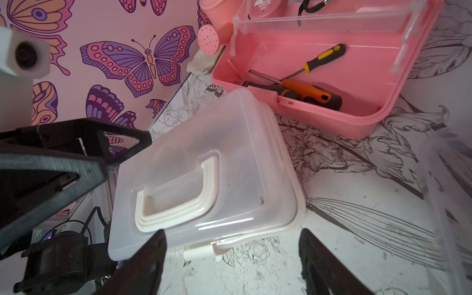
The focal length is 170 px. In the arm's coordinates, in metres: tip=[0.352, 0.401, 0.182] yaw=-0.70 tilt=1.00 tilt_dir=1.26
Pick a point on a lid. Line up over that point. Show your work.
Lid: at (228, 142)
Spot straight below the gripper: (271, 235)
Offset right in the image ≈ -0.032 m
Offset up in the image ≈ 0.083 m
Image right, in the arm's axes = (cos(yaw), sin(yaw)) = (cos(-0.70), sin(-0.70)) = (0.765, -0.644)
Image up, in the arm's axes = (-sin(yaw), cos(yaw)) = (0.644, 0.765)
Move = offset right × image right + offset up × image up = -0.032 × (0.765, -0.644) + 0.083 × (0.644, 0.765) = (0.029, 0.084) m
Target = tip + move = (0.352, 0.401) + (0.029, 0.084) = (0.381, 0.485) m
Length of the move = √(0.029² + 0.084²) = 0.089 m
Already lined up (within 0.02 m)? 0.089 ≥ 0.02, so no
